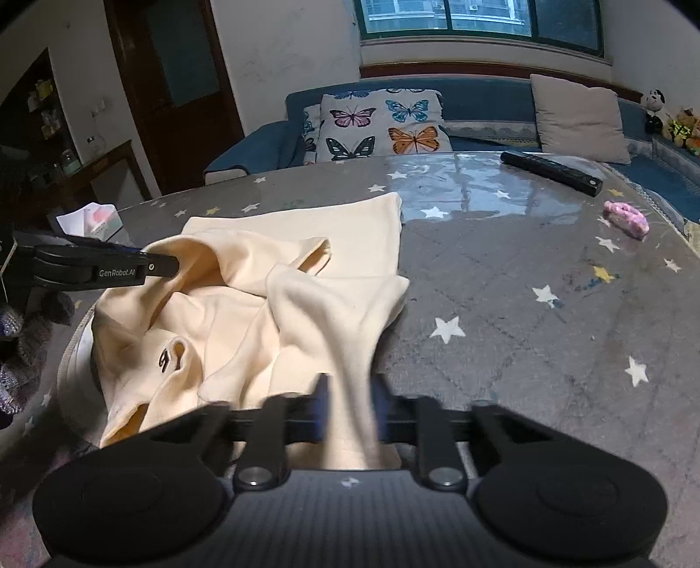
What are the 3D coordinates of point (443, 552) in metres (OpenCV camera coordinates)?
(0.014, 0.037, 0.036)

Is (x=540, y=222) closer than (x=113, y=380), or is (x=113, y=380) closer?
(x=113, y=380)

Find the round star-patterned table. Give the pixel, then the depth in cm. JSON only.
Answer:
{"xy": [547, 332], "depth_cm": 19.5}

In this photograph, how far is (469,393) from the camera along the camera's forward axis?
0.578 feet

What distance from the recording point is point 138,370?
0.200 meters

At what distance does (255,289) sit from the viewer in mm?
262

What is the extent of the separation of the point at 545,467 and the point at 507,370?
14.1cm

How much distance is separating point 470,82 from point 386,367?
175.9 centimetres

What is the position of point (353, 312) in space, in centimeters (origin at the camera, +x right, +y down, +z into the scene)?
(0.1, 0.5, 16.6)

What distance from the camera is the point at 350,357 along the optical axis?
0.148m

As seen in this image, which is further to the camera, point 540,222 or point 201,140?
point 201,140

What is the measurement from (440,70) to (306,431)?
2.158 metres

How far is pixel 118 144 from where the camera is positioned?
1.858 metres

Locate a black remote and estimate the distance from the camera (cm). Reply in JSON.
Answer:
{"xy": [551, 171], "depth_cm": 36.6}

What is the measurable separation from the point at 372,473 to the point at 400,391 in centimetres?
13.3

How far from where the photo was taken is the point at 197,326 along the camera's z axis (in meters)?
0.238

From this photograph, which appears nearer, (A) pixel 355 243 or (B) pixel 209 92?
(A) pixel 355 243

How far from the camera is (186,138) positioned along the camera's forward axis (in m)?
2.004

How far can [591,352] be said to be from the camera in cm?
17.4
